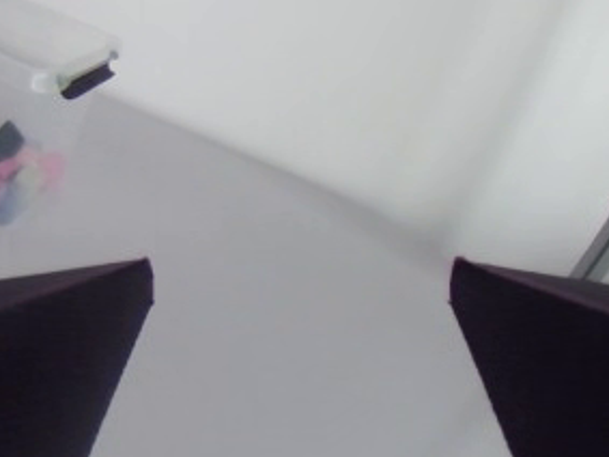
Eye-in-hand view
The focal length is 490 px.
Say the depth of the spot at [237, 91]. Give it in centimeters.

approx. 78.1 centimeters

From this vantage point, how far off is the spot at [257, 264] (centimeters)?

approx. 57.3 centimeters

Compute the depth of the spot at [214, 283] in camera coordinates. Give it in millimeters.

approx. 511 millimeters

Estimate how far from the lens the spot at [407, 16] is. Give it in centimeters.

approx. 71.3 centimeters

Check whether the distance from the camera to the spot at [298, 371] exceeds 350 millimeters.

yes

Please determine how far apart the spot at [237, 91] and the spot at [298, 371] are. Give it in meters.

approx. 0.498 meters

